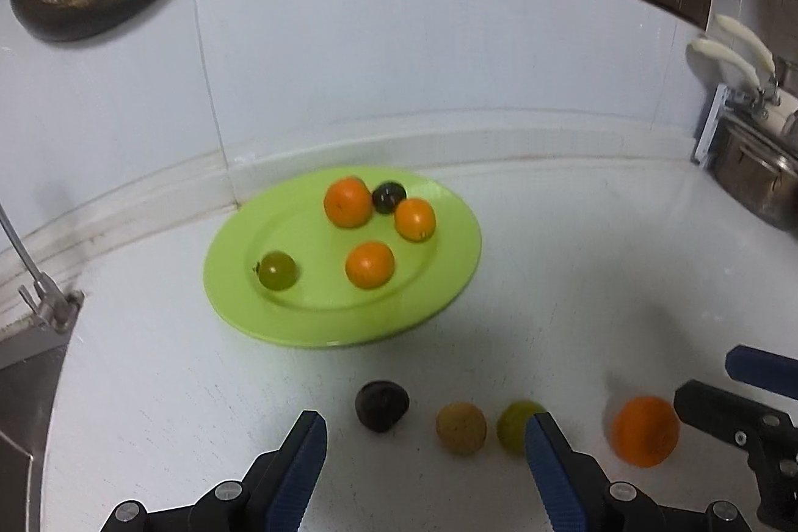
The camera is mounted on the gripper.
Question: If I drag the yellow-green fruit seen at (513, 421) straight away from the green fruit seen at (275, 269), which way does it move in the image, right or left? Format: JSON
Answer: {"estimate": "right"}

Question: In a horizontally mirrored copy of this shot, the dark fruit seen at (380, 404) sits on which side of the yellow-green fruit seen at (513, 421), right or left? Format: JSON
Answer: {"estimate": "right"}

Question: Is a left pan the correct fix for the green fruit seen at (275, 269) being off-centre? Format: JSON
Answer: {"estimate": "yes"}

